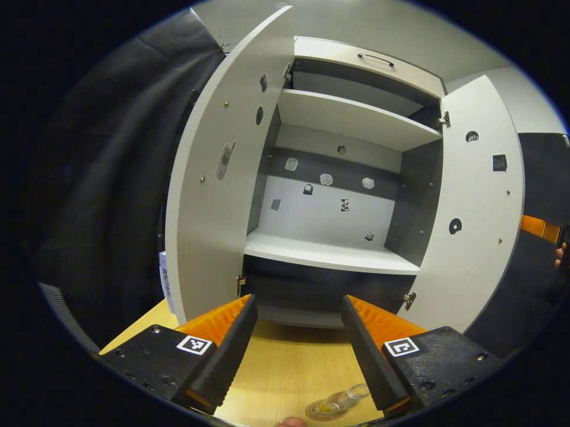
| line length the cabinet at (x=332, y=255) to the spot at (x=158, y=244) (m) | 0.677 |
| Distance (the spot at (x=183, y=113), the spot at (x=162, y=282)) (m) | 0.839 |
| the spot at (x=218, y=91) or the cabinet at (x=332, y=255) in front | spot at (x=218, y=91) |
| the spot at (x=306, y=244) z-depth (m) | 0.551 |
